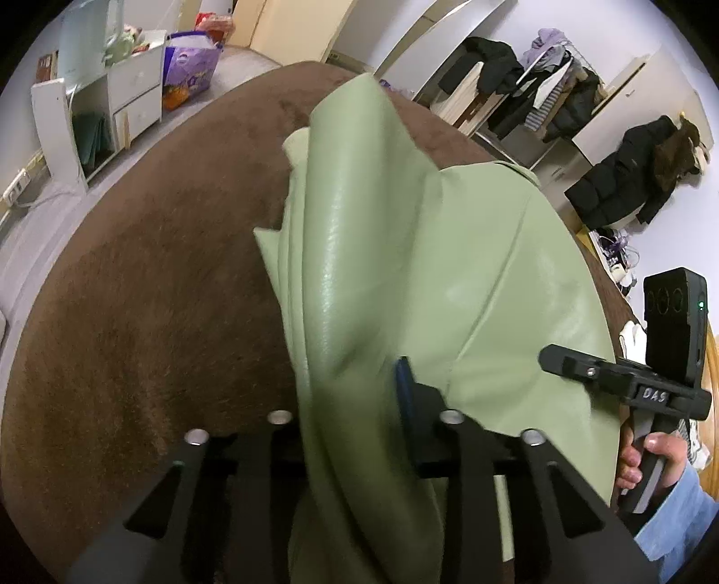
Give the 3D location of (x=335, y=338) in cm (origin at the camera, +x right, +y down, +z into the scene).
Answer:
(-0.9, 1.4, 9.3)

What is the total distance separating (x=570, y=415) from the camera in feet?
0.447

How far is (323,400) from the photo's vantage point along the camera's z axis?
87 millimetres

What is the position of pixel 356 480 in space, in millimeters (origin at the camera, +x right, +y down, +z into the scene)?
(-2, 61, 78)

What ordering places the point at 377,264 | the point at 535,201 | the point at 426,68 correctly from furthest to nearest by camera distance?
the point at 426,68, the point at 535,201, the point at 377,264

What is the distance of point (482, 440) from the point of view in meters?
0.065

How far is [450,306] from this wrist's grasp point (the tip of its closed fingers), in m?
0.055

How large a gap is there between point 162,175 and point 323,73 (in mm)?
306

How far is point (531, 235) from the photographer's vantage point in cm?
17.1

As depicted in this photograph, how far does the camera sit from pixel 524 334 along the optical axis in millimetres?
147

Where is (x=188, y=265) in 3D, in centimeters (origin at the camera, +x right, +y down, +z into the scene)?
(-8.2, -1.5, 11.2)

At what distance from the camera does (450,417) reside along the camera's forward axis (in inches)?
3.07

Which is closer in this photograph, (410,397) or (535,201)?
(410,397)

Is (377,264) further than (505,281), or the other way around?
(505,281)

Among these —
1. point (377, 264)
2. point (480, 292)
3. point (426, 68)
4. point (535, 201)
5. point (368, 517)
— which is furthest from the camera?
point (426, 68)

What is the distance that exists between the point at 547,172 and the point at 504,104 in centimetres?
66.5

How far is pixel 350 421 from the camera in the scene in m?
0.088

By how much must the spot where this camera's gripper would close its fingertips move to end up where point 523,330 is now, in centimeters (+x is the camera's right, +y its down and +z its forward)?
(9.9, -1.4, 1.7)

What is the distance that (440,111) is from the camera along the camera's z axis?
1.443 metres

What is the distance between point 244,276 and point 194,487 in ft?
0.319

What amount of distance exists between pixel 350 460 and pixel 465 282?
0.347 feet

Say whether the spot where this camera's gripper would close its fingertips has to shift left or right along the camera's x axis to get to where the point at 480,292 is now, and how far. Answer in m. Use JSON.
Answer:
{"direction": "right", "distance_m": 0.066}

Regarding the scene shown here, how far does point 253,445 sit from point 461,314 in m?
0.113

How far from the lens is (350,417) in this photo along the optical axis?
0.289 ft

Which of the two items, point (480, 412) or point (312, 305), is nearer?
point (312, 305)

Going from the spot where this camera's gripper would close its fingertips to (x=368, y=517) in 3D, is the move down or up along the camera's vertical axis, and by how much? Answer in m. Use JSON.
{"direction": "down", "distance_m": 0.041}

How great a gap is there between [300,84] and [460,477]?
364 mm
